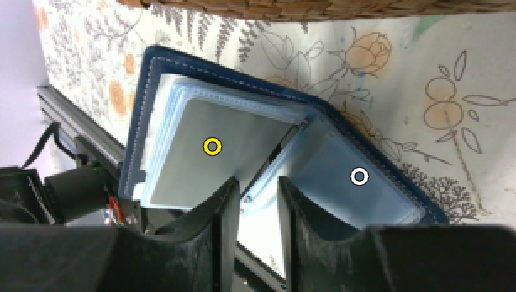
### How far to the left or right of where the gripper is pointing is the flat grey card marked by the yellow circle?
Left 2.2 cm

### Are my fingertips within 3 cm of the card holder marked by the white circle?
No

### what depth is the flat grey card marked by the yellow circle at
12.5 cm

